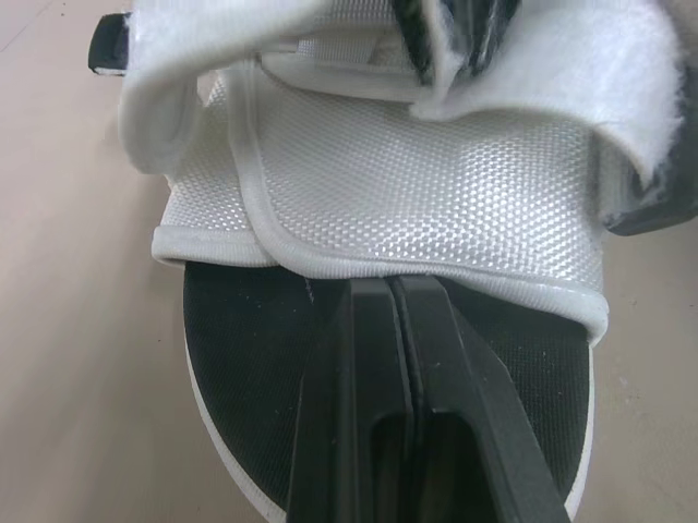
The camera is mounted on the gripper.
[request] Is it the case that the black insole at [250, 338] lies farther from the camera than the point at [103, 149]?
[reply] no
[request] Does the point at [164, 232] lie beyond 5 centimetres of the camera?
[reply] yes
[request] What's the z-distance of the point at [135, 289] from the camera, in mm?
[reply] 136
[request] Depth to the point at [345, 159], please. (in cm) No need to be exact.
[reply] 10
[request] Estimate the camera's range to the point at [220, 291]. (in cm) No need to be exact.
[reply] 10
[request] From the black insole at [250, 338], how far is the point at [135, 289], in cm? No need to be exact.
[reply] 6
